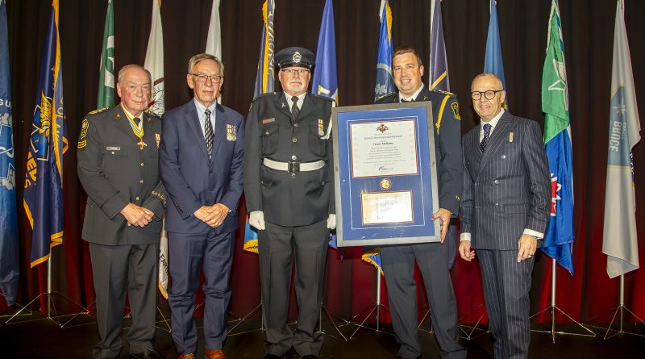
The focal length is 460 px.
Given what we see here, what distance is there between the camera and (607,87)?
402 centimetres

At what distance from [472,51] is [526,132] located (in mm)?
1723

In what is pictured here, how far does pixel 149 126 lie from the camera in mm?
3055

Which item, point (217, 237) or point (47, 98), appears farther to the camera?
point (47, 98)

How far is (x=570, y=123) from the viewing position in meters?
3.98

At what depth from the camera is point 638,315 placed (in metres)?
4.05

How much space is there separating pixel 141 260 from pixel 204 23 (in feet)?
7.60

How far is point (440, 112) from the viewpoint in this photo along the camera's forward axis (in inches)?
114

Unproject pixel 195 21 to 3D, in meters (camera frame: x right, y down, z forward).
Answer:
(-1.17, -1.46, 4.25)

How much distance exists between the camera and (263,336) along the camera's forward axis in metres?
3.64

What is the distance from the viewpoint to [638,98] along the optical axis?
4.02 m

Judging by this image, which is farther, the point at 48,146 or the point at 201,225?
the point at 48,146

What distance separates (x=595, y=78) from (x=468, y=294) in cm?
219

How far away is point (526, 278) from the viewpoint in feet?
8.54

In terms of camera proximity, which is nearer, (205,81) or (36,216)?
(205,81)

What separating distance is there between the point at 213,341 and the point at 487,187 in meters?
1.97

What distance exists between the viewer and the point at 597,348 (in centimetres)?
342

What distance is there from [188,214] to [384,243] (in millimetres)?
1215

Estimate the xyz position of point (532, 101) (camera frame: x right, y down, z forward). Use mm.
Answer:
(1838, -685, 4031)

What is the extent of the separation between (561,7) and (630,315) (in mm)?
2783

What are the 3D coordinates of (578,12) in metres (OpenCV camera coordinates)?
(2.25, -1.47, 4.05)
